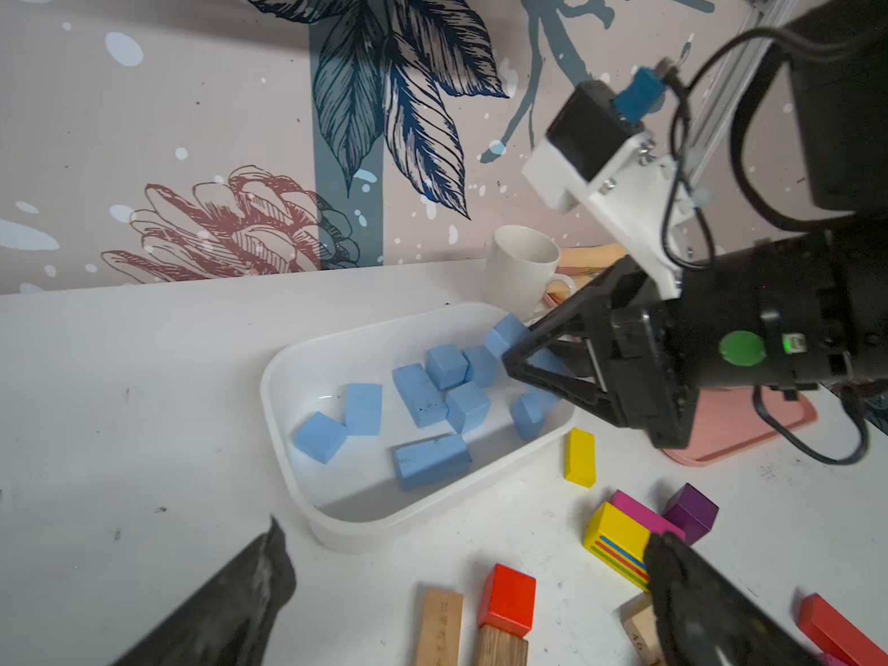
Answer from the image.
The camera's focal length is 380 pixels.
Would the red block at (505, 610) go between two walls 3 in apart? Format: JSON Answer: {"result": true}
